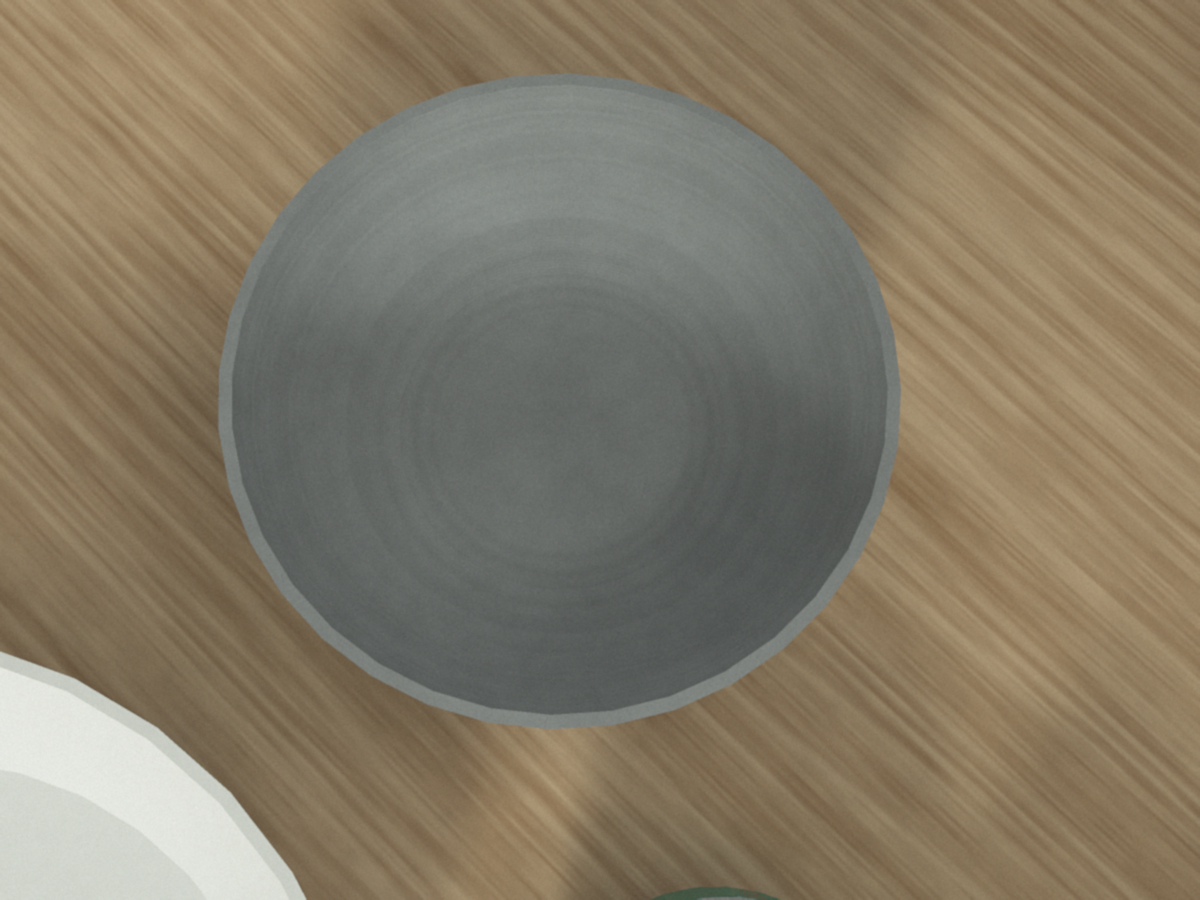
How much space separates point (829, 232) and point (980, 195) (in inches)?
2.87

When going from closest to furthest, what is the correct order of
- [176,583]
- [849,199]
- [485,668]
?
[485,668]
[176,583]
[849,199]

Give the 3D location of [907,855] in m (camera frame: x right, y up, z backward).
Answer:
(0.074, -0.097, -0.315)

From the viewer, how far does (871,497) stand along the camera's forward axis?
289 mm

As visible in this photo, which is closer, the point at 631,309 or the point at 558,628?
the point at 558,628

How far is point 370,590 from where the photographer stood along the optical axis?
11.95 inches

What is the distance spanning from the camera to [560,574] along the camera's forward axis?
32.5cm

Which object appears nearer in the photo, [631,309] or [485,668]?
[485,668]

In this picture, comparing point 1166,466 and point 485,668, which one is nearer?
point 485,668

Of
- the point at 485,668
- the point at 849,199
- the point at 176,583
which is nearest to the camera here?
the point at 485,668

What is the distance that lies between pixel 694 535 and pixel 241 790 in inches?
4.97

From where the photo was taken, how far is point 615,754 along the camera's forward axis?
32.0 cm

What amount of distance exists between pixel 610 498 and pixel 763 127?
0.113 meters

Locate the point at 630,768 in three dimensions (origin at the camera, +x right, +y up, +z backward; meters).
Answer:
(0.007, -0.077, -0.319)

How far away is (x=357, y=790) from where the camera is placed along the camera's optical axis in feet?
1.039

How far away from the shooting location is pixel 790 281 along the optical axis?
0.322 metres

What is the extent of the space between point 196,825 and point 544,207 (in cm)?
17.0

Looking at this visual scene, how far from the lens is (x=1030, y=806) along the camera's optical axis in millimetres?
318

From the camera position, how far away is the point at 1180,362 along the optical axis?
346mm

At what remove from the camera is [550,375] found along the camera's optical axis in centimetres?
33.8

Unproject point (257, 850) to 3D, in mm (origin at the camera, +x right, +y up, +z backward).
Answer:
(-71, -82, -270)

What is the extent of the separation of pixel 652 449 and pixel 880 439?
0.208 feet

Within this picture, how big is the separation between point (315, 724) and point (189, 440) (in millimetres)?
80
